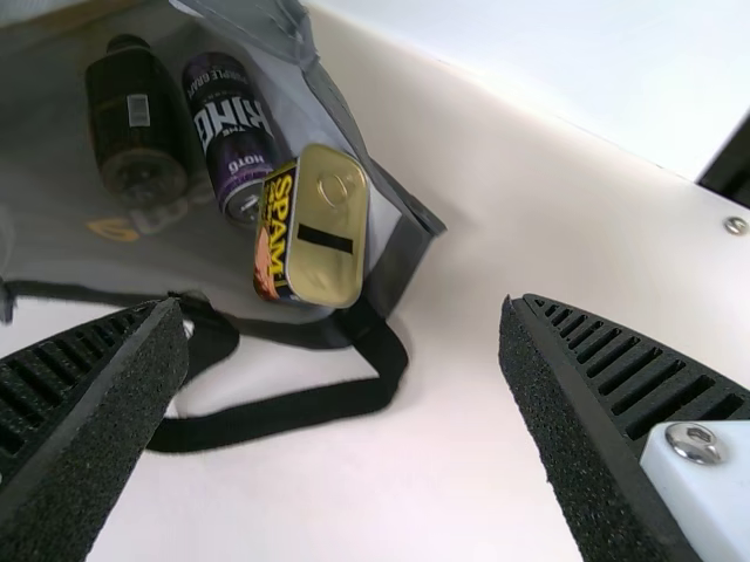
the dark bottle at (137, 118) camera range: 0.348 metres
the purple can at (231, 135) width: 0.051 metres
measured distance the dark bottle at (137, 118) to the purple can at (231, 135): 0.083 metres
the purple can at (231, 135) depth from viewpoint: 0.328 metres
